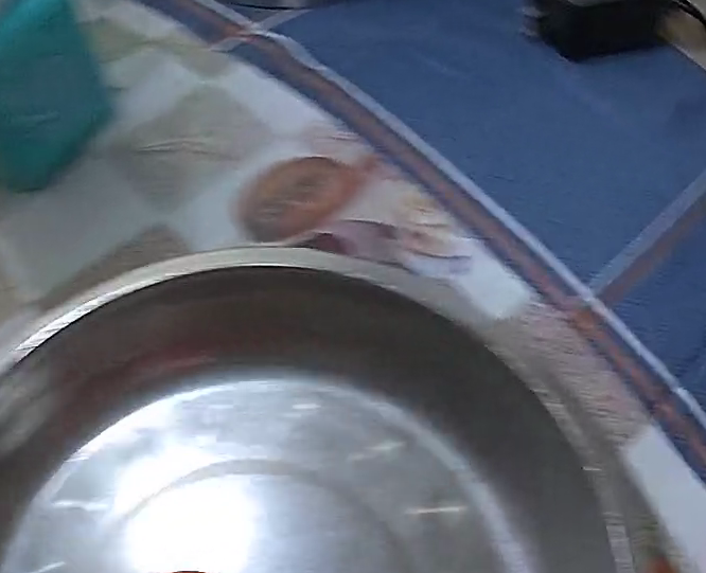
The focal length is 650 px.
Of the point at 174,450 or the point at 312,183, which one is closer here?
the point at 174,450

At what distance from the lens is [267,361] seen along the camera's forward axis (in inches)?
8.55

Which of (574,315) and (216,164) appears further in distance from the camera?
(216,164)

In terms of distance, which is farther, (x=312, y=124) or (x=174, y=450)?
(x=312, y=124)

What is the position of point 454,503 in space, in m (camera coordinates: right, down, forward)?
(0.033, 0.065, 0.193)

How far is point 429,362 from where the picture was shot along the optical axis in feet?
0.662

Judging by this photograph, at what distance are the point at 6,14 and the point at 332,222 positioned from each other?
158 mm

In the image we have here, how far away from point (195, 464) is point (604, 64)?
0.933 ft

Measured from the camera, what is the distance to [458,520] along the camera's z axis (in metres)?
0.190

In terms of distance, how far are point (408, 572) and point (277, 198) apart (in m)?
0.153

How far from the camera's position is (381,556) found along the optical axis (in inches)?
7.31

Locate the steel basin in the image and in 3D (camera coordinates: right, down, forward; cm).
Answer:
(533, 467), at (5.5, 4.9, 18.2)

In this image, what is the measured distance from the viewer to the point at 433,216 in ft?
0.838

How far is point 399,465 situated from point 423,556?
30 millimetres

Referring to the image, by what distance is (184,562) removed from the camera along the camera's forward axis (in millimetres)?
185

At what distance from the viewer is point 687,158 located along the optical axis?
0.911ft

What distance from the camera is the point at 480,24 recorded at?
1.091 ft

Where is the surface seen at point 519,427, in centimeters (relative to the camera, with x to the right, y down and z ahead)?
(5.0, 3.9, 18.5)
